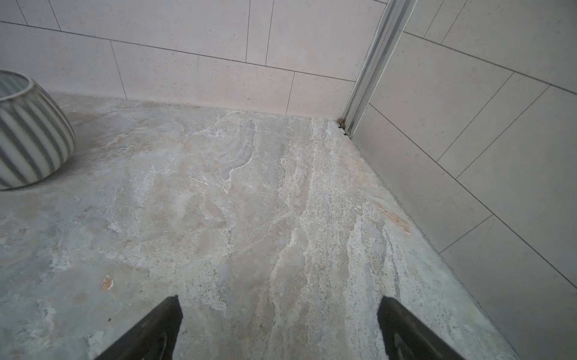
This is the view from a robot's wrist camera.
Distance from camera: which is greater, the point at (292, 305) or the point at (66, 166)? Use a full sentence. Between the point at (292, 305) and the point at (66, 166), the more distant from the lens is the point at (66, 166).
How far away does the point at (160, 271) sit from the point where this was shot? Report lengths in centimetres. Use a full sentence. Seen from the camera, the point at (160, 271) lies at a depth of 17.2 cm.
Estimate depth: the point at (196, 172). Report lengths in centimetres. Use a full sentence. The distance between the lens and the point at (196, 172) is 25.8 cm.
What's the depth to the point at (132, 125)? Report lengths in centimetres. Use a full sentence. In camera coordinates, the point at (132, 125) has a depth of 29.7 cm.
Tell me the distance from the viewpoint to the point at (239, 171). Report lengths in centimetres. Use a full sentence. The distance between the lens and the point at (239, 171) is 27.7 cm.
Let me check the distance from the point at (66, 166) to the point at (166, 27). Report lengths in centimetres. Use a full sentence. The distance of the point at (66, 166) from the point at (166, 27) is about 24.6 cm.
